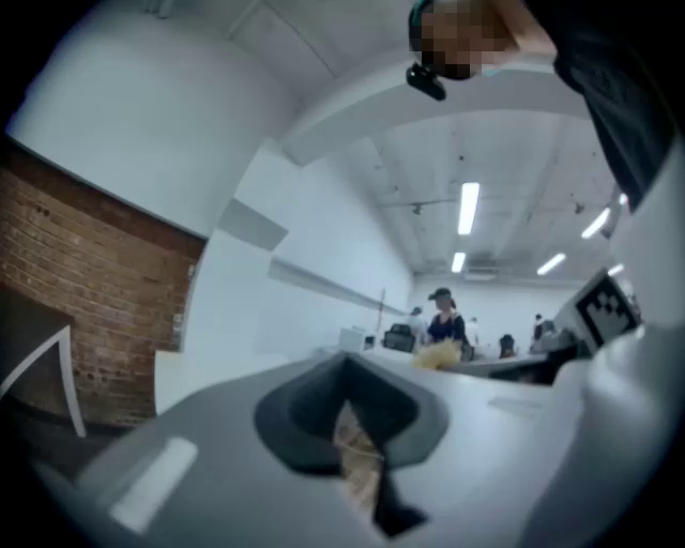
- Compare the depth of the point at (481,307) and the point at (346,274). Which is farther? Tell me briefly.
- The farther one is the point at (481,307).
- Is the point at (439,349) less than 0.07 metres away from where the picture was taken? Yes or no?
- No
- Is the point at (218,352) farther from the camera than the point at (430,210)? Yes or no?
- No
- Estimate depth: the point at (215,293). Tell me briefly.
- Around 0.74 metres.
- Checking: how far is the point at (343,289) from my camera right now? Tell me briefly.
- Around 2.04 metres.
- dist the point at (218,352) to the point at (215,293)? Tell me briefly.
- The distance is about 0.34 metres.
